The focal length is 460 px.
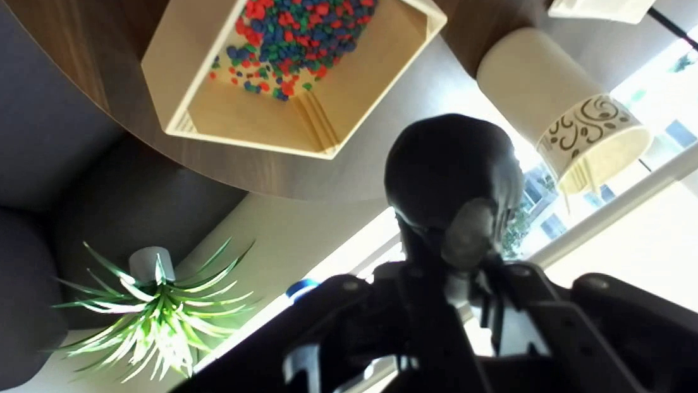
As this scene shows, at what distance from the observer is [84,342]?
44.05 inches

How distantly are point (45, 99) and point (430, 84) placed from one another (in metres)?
0.875

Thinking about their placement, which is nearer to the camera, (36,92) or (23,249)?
(36,92)

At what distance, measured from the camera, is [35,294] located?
1.101 meters

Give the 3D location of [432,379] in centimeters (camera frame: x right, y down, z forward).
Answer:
(1.4, 3.2, 8.0)

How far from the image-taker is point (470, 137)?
0.464 feet

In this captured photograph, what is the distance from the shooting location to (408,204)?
0.144m

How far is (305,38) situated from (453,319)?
0.267m

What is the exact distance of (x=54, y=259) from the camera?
118.2 centimetres

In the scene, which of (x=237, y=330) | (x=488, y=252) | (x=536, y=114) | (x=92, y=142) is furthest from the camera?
(x=237, y=330)

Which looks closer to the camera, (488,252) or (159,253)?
(488,252)

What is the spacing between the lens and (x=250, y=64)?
323 millimetres

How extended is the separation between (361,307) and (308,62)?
26.3 cm

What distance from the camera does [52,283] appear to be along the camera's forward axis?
113.8 cm

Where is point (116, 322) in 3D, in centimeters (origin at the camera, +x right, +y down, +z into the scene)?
(-54.9, 29.7, 111.4)

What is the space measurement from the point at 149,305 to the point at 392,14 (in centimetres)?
99.8

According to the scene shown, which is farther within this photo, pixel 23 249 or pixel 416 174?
pixel 23 249

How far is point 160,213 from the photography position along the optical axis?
1164 mm

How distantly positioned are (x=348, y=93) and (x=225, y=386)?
285 millimetres

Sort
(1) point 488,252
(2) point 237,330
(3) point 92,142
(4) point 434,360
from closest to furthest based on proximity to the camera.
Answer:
(4) point 434,360 → (1) point 488,252 → (3) point 92,142 → (2) point 237,330

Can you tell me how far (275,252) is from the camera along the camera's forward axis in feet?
3.954

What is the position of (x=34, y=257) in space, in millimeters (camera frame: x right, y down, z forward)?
(-750, 146, 1130)

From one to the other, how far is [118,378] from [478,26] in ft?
4.204
